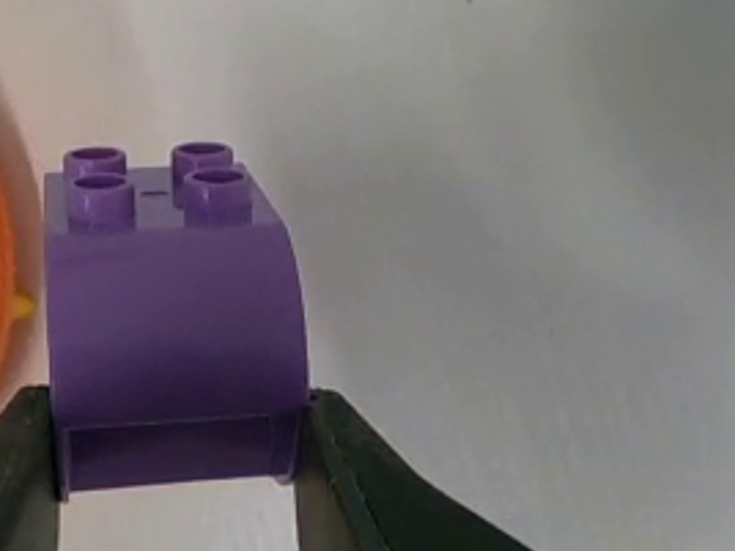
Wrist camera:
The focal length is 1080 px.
- the purple brick at x=176, y=300 or pixel x=352, y=179 nearer camera: The purple brick at x=176, y=300.
- depth separation pixel x=133, y=226 to pixel x=604, y=160: 129 mm.
- range to pixel x=610, y=78: 267 mm.
- pixel x=571, y=327 distance from lens: 272 mm.
- nearest to cam (pixel x=89, y=187|pixel x=355, y=494): Pixel x=355, y=494.
- Euclidean distance the purple brick at x=176, y=300 to pixel x=355, y=494: 38 mm.
